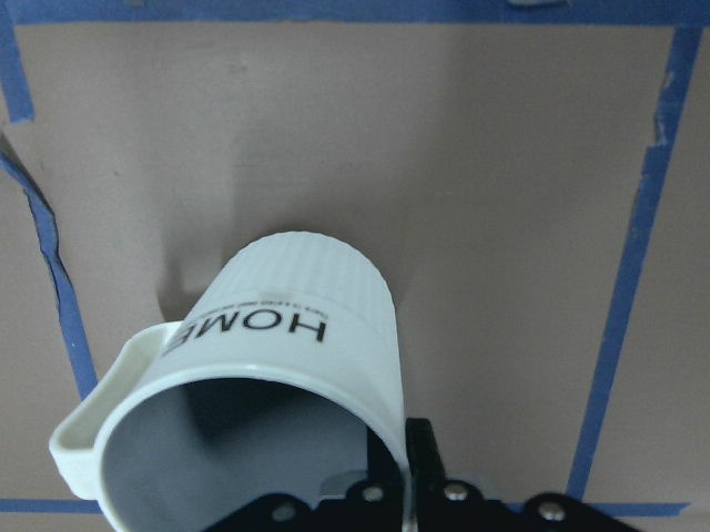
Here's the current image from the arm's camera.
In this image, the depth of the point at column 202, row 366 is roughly 11.9 cm.
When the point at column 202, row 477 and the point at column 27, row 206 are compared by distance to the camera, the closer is the point at column 202, row 477.
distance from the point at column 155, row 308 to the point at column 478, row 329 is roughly 14.4 cm
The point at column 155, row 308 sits 22.6 cm from the camera.
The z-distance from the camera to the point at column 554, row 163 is 20.0 cm.
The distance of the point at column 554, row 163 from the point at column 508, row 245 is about 3.7 cm.
